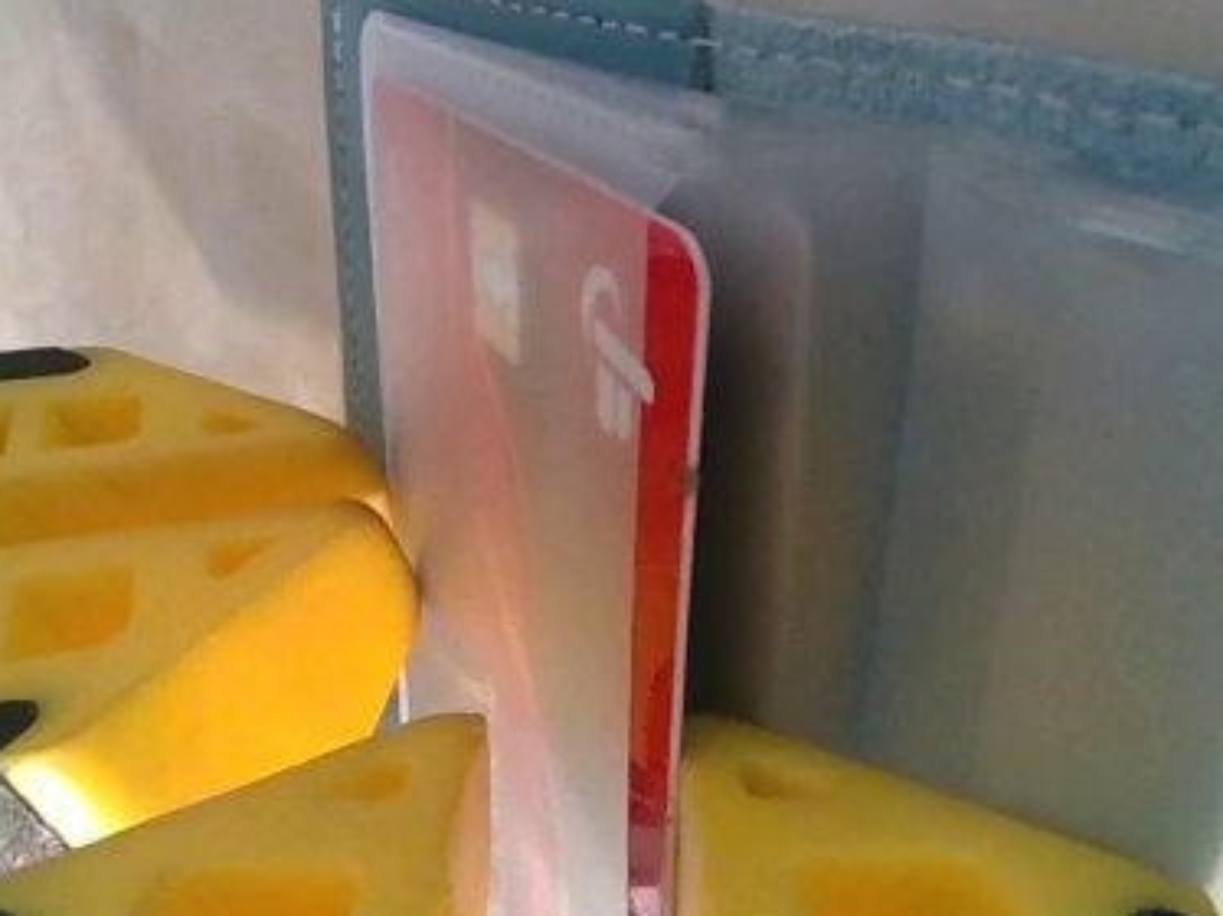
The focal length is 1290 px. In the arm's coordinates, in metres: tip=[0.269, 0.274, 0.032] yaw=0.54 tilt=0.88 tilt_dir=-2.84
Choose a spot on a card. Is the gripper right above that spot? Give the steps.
Card: pixel (655, 446)
Spot straight below the gripper: (604, 767)
Error right in the image ≈ 0.006 m
Error up in the image ≈ 0.028 m
Image right, in the arm's axes = (cos(yaw), sin(yaw)) = (cos(0.54), sin(0.54)) = (0.858, 0.514)
Image up, in the arm's axes = (-sin(yaw), cos(yaw)) = (-0.514, 0.858)
Move = error right × image right + error up × image up = 0.006 × (0.858, 0.514) + 0.028 × (-0.514, 0.858) = (-0.009, 0.027) m
Goal = tip + move = (0.269, 0.274) + (-0.009, 0.027) = (0.260, 0.301) m
Length of the move = √((-0.009)² + 0.027²) = 0.028 m
Lined up (within 0.02 m)? 0.028 ≥ 0.02, so no
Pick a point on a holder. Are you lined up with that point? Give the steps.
Holder: pixel (995, 103)
Spot straight below the gripper: (604, 767)
Error right in the image ≈ 0.017 m
Error up in the image ≈ 0.049 m
Image right, in the arm's axes = (cos(yaw), sin(yaw)) = (cos(0.54), sin(0.54)) = (0.858, 0.514)
Image up, in the arm's axes = (-sin(yaw), cos(yaw)) = (-0.514, 0.858)
Move = error right × image right + error up × image up = 0.017 × (0.858, 0.514) + 0.049 × (-0.514, 0.858) = (-0.011, 0.051) m
Goal = tip + move = (0.269, 0.274) + (-0.011, 0.051) = (0.258, 0.325) m
Length of the move = √((-0.011)² + 0.051²) = 0.052 m
Lined up (within 0.02 m)? 0.052 ≥ 0.02, so no
